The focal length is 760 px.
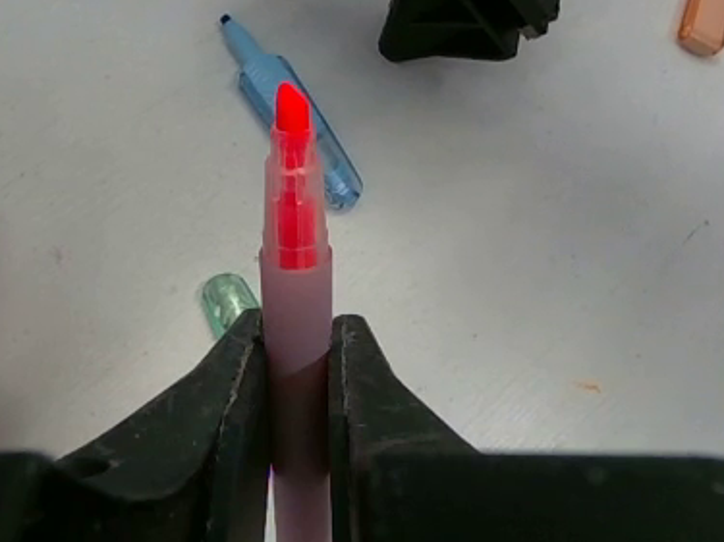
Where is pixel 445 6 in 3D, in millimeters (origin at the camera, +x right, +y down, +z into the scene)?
(37, -119, 340)

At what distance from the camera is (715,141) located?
0.435 metres

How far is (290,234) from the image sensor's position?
11.7 cm

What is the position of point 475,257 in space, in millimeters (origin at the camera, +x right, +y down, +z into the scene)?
(56, -7, 380)

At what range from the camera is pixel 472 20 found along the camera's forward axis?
342 mm

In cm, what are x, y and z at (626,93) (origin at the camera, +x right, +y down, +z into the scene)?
(14.9, -10.1, 43.0)

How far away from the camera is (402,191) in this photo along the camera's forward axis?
0.380m

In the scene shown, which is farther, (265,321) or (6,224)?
(6,224)

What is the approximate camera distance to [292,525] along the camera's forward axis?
140mm

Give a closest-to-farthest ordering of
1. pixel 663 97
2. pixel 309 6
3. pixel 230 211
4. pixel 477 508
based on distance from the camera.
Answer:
1. pixel 477 508
2. pixel 230 211
3. pixel 309 6
4. pixel 663 97

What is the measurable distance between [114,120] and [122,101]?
0.011 meters

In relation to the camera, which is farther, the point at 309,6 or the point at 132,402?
the point at 309,6

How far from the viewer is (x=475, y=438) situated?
0.355m

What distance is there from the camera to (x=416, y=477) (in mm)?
35

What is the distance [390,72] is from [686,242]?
18.2 cm

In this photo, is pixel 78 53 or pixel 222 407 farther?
pixel 78 53

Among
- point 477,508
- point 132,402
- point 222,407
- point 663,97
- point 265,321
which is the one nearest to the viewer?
point 477,508

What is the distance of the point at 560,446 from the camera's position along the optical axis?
36.3cm

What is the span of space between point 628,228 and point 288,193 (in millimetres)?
326

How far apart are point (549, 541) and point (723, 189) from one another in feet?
1.451

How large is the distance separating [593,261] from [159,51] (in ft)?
0.803

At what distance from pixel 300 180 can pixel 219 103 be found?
27.0 cm

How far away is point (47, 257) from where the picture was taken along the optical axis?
331 mm
